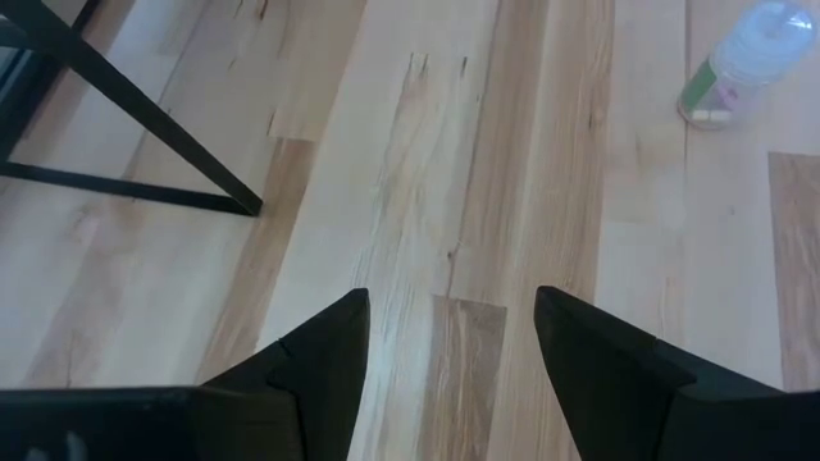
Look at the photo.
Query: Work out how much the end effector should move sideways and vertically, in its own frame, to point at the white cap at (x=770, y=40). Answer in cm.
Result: 15.6 centimeters to the right, then 7.6 centimeters up.
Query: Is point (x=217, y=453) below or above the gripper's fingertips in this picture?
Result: Below.
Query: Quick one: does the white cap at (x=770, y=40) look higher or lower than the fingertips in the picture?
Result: Higher.
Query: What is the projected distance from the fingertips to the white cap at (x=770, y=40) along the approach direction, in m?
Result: About 0.116 meters.
